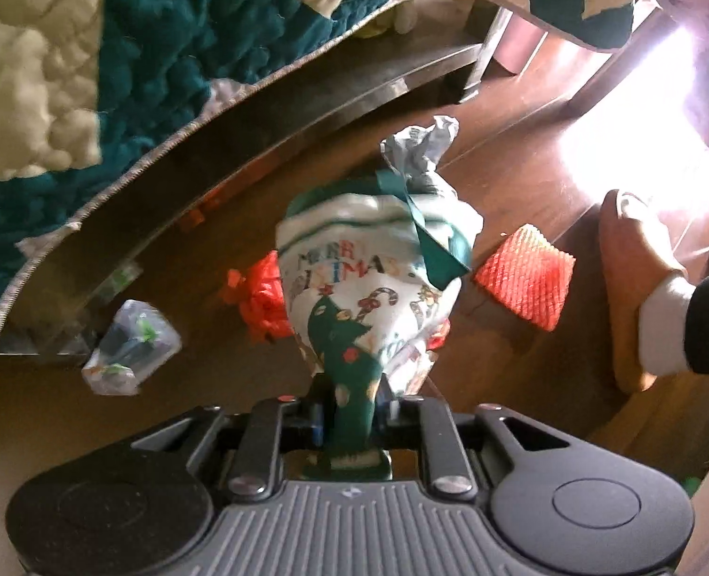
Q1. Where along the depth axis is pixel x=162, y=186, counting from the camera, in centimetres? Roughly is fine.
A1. Somewhere near 25 cm.

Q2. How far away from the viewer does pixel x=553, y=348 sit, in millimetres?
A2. 349 mm from the camera.

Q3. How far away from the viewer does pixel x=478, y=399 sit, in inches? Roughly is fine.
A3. Approximately 14 in.

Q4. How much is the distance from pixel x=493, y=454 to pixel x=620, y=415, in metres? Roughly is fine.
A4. About 0.43 m apart.

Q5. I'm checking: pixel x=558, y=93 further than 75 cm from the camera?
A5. No

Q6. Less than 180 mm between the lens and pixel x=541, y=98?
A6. No

